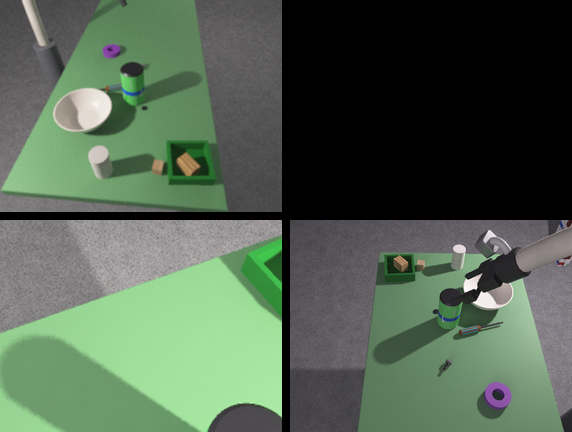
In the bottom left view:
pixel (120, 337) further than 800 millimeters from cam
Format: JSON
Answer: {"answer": false}
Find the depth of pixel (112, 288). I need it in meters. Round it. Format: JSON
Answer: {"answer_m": 1.34}
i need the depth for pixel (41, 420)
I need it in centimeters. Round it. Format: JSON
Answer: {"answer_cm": 39}
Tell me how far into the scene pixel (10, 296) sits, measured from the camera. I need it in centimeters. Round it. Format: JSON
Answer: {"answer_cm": 131}
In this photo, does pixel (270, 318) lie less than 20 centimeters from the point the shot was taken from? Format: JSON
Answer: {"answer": false}
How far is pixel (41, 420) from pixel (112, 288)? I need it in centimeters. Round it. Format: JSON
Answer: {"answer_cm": 97}
